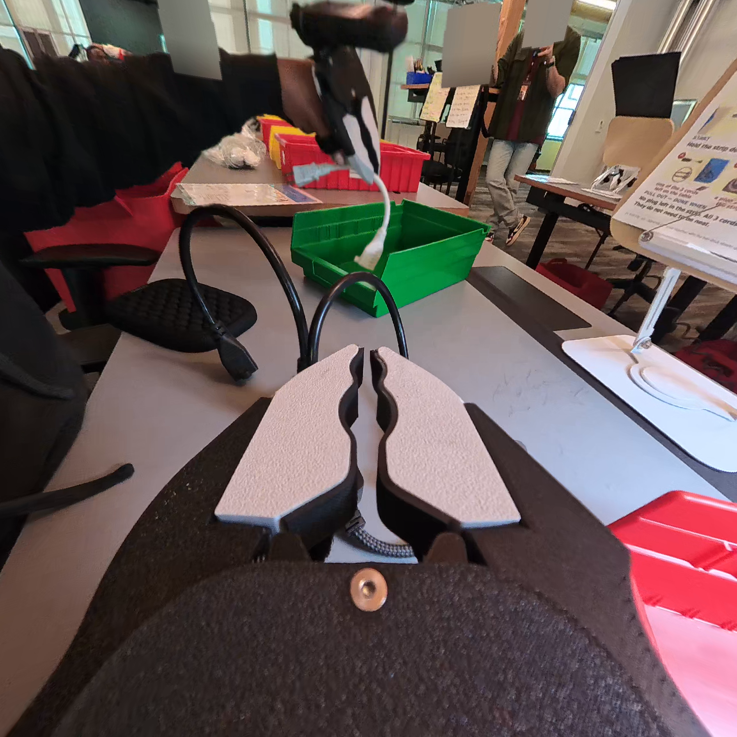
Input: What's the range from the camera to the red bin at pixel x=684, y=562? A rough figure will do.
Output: Approximately 19 cm
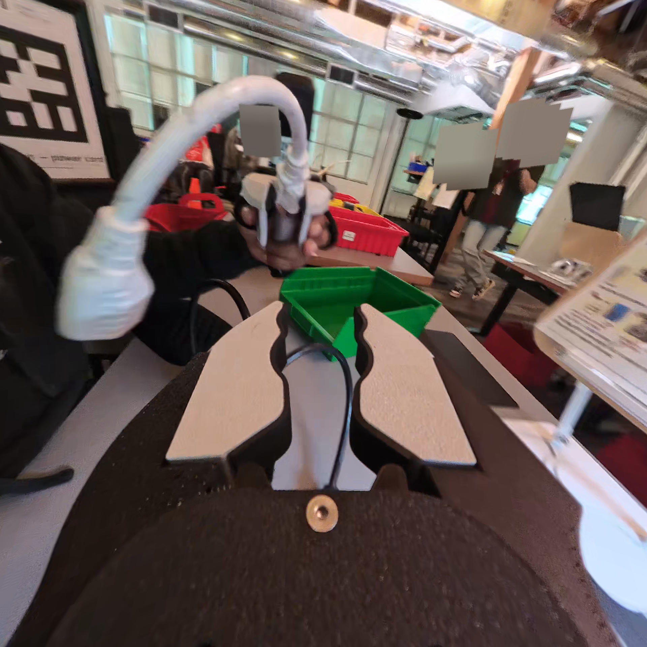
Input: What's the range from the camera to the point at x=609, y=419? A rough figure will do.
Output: Approximately 178 cm
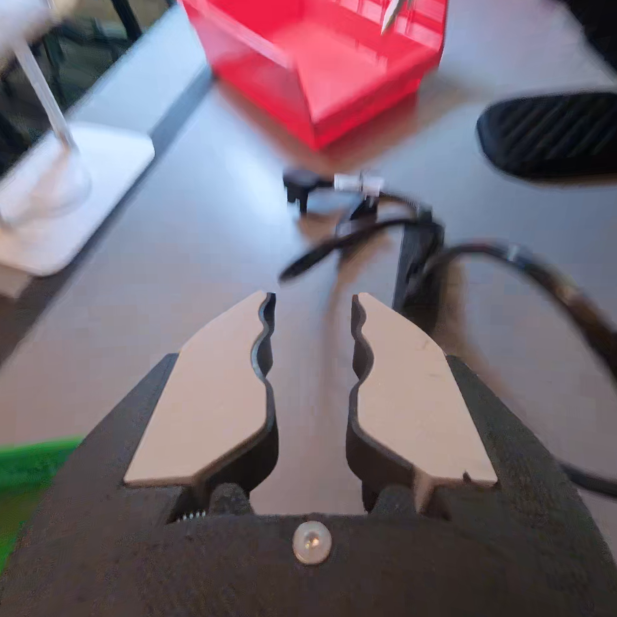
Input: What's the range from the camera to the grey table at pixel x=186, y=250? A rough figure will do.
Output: Approximately 37 cm
